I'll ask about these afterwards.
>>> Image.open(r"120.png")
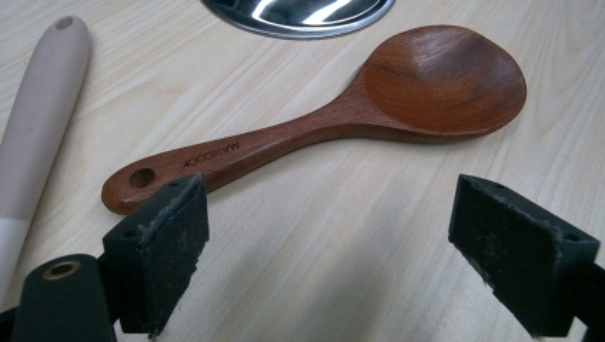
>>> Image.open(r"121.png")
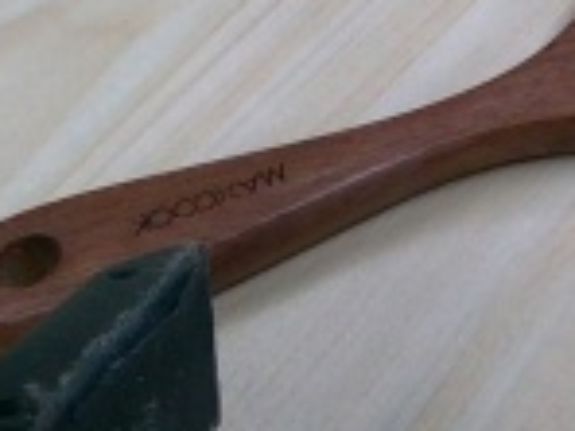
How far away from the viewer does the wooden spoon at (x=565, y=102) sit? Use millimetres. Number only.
143
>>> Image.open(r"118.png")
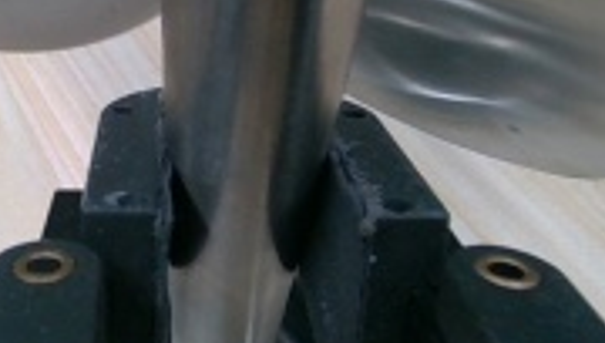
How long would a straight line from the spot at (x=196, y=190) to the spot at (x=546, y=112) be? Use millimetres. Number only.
232
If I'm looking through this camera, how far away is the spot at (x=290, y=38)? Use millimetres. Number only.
61
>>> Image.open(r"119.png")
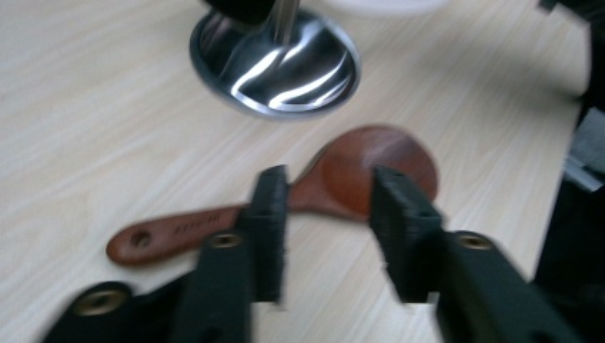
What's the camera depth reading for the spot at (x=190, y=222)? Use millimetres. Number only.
172
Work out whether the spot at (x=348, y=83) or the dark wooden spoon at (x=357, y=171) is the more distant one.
spot at (x=348, y=83)
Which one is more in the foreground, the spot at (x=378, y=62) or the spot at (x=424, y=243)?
spot at (x=424, y=243)
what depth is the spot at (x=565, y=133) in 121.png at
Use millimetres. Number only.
145
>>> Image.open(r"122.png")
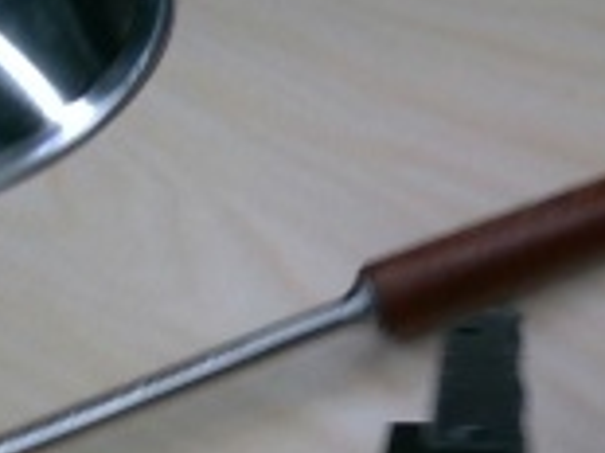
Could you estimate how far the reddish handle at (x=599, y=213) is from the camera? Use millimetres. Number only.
188
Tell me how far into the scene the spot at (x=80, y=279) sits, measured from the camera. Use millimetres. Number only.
220
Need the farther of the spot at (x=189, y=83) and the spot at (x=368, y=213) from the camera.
spot at (x=189, y=83)
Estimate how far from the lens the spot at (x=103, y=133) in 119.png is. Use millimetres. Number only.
200
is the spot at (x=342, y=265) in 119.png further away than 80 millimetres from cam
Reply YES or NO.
YES
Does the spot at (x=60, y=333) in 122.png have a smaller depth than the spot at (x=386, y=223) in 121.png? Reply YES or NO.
NO
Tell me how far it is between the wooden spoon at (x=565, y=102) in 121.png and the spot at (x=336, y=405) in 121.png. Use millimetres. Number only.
65
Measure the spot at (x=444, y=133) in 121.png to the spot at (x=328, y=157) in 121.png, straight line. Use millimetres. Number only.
20
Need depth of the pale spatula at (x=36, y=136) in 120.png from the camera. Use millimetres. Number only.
132
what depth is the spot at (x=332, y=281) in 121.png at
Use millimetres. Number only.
147
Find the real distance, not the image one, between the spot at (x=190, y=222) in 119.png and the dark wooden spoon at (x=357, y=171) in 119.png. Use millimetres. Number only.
112
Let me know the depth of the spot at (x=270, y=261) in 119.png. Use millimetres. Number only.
76
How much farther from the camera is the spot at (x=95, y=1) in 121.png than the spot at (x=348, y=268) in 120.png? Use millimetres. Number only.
62
